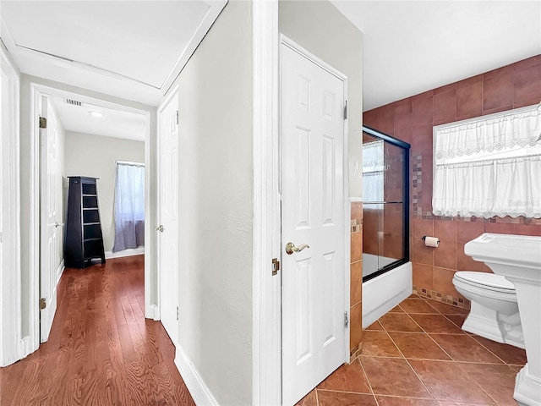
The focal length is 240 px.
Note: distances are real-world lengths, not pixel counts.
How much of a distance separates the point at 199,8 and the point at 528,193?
2931mm

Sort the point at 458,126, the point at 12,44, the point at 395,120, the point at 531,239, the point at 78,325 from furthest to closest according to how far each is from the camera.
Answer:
the point at 395,120 → the point at 458,126 → the point at 78,325 → the point at 12,44 → the point at 531,239

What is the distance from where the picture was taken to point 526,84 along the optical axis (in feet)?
7.18

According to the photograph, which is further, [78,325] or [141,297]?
[141,297]

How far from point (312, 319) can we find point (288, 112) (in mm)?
1174

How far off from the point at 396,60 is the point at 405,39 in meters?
0.29

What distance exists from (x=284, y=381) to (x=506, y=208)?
2506mm

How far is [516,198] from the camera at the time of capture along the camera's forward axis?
2203mm

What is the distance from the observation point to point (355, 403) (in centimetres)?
136

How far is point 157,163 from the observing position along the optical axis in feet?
7.56

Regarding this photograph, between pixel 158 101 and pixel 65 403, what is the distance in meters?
2.25

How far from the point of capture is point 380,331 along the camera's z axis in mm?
2086

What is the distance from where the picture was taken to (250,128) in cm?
98

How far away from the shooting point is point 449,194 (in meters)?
2.62

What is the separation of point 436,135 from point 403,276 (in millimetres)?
1635

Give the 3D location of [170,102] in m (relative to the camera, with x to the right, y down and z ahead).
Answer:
(-0.84, -0.84, 2.02)

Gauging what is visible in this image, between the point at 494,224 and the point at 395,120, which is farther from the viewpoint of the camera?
the point at 395,120

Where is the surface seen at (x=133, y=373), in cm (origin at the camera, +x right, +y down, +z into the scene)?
(-90, 112, 159)

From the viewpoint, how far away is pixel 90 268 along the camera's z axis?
3.88 metres

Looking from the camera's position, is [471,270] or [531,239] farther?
[471,270]

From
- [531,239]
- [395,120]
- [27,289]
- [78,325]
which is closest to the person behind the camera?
[531,239]

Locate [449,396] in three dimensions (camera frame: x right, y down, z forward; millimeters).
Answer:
(1042, 1126, 1406)

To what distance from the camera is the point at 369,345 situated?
1.88m
